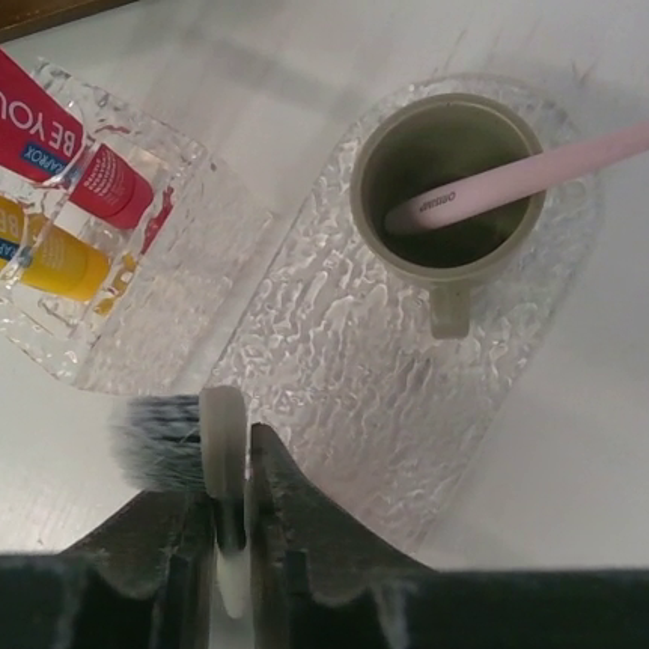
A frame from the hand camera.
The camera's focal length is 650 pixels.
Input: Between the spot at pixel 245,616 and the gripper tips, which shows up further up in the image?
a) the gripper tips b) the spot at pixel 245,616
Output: a
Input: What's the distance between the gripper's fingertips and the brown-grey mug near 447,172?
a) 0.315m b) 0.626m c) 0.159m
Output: c
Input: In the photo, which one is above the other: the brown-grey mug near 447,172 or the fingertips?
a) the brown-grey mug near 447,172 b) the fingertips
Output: a
